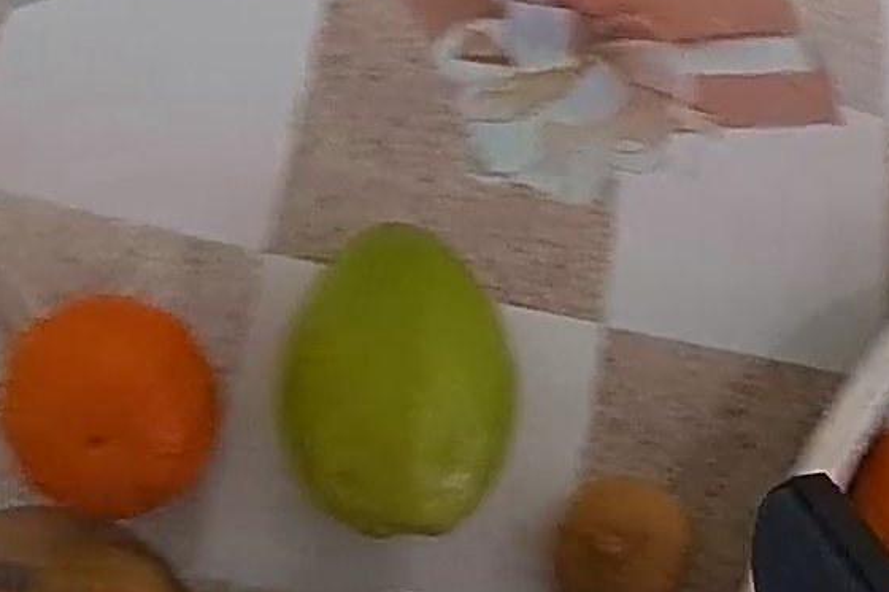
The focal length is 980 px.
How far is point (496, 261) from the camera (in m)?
0.188
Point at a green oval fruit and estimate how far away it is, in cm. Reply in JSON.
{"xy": [399, 378], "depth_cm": 14.6}
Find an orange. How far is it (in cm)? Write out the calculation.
Position in the image: (107, 415)
Endpoints: (57, 309), (161, 501)
Size in pixels = sqrt((161 - 57)**2 + (501 - 309)**2) = 218 px
Real size ~ 3.5 cm
Depth = focal length * real size / size in pixels = 980 * 3.5 / 218 = 15.7 cm
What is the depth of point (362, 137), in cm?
19.5
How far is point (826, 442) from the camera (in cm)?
14.7
